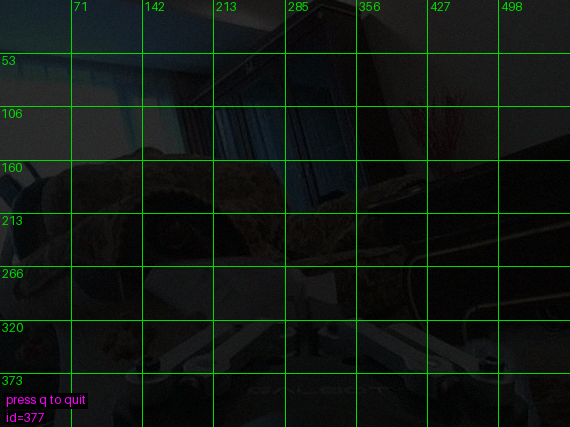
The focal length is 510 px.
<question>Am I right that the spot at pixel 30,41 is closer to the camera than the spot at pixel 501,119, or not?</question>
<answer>No.</answer>
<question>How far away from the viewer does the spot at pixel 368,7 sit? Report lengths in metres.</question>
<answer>3.43</answer>
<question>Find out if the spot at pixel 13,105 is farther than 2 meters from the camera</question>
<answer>Yes.</answer>
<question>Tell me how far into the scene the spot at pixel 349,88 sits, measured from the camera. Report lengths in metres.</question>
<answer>3.17</answer>
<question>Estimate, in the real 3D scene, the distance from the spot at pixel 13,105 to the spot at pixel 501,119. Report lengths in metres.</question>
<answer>3.12</answer>
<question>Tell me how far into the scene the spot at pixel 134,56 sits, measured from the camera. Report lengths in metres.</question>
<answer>3.89</answer>
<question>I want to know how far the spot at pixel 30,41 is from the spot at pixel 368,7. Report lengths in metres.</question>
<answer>2.28</answer>
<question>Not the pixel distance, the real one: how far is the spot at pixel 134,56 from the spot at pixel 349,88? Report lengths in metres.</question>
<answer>1.77</answer>
